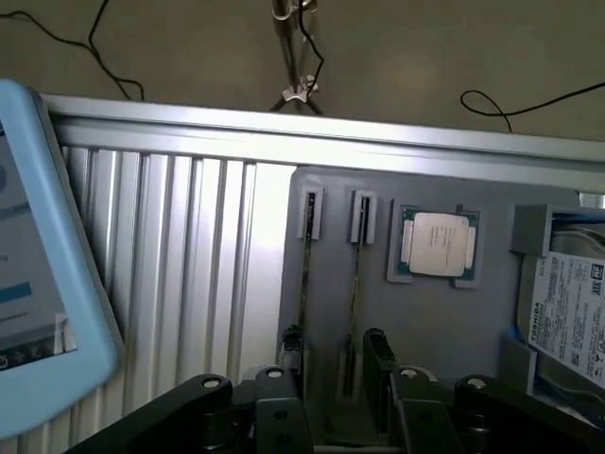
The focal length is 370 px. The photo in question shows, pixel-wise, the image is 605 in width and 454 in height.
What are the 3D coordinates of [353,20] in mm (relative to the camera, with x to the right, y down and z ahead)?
(157, -649, 1136)

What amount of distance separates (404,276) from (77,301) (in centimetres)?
22.0

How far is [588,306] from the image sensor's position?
0.190 metres

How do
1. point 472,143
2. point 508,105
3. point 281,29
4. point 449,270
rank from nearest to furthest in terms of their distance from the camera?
point 449,270, point 472,143, point 281,29, point 508,105

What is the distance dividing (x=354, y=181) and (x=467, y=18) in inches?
45.96

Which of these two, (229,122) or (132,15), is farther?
(132,15)

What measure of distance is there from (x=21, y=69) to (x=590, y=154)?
147.5 cm

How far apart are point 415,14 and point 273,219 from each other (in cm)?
113.9

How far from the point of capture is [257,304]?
0.928 feet

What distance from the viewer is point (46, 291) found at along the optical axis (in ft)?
0.812

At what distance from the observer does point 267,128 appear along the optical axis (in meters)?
0.276

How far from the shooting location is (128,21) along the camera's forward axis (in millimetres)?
1144

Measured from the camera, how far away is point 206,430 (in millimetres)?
91

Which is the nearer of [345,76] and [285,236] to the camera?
[285,236]

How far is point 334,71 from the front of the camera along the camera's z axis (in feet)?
3.735

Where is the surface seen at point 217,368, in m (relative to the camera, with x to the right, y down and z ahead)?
(-0.065, 0.106, 0.286)

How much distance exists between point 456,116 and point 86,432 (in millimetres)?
1179

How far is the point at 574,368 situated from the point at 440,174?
14.3cm

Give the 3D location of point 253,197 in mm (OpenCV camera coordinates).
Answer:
(-36, -26, 281)

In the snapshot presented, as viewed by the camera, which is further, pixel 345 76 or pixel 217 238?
pixel 345 76

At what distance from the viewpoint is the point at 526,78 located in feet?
3.709

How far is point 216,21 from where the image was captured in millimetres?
1138

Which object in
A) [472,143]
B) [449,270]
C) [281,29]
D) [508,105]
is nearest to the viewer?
[449,270]
